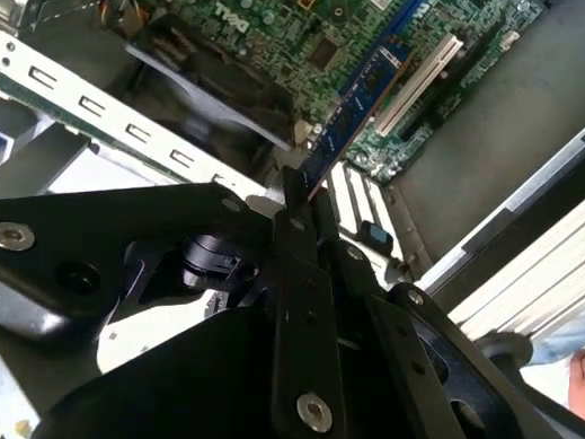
the motherboard at (292, 10) ↔ the spot at pixel (81, 204) distance: 10.9 in
lens-to-spot at pixel (493, 388) distance: 3.7 in
closest between the spot at pixel (583, 388) and the motherboard at (292, 10): The motherboard at (292, 10)
the spot at pixel (529, 356) z distance from camera: 20.8 in
estimated depth of the spot at pixel (374, 131): 14.4 in
depth at the spot at pixel (413, 84): 13.2 in
